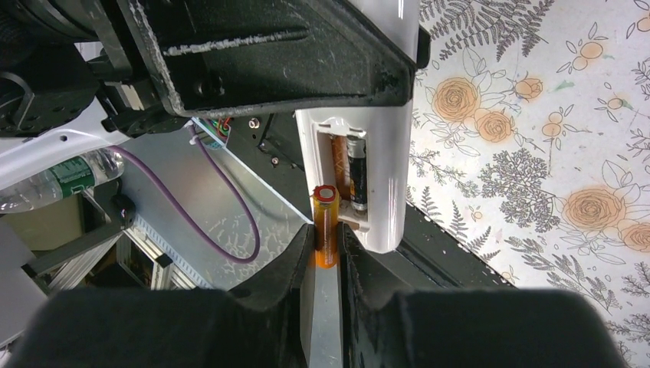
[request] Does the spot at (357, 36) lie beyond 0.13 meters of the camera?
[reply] no
